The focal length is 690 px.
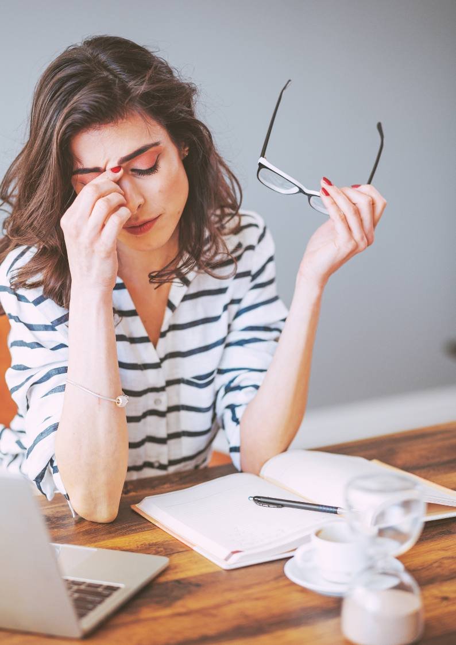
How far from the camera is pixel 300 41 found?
9.26 ft

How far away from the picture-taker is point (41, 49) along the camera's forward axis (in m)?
2.37

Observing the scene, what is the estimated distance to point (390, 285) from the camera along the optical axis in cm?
317

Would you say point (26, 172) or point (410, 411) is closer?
point (26, 172)

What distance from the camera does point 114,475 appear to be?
1.08 meters

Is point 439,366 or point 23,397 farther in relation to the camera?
point 439,366

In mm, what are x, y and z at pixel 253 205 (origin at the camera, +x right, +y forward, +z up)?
(105, 2820, 480)

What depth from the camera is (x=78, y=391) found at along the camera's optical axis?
3.59 ft

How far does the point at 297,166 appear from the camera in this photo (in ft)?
9.44

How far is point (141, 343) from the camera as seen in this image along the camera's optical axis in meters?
1.37

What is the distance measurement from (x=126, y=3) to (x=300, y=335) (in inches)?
68.6

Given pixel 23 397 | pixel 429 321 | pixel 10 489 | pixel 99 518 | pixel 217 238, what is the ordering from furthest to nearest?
pixel 429 321, pixel 217 238, pixel 23 397, pixel 99 518, pixel 10 489

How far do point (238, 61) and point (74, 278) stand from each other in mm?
1870

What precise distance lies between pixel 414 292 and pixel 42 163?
7.71 ft

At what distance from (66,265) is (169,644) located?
79 cm

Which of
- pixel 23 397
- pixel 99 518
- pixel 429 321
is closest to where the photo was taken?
pixel 99 518

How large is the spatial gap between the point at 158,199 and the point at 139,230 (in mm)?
68

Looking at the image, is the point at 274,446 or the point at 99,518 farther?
the point at 274,446

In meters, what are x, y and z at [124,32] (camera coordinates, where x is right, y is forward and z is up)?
(-0.37, 2.50, 1.05)

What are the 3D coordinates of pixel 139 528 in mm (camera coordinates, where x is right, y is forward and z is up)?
(-130, 1005, -300)

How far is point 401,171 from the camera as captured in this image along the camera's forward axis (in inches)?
122

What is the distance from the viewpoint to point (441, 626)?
72 cm

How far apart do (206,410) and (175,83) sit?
2.20 feet
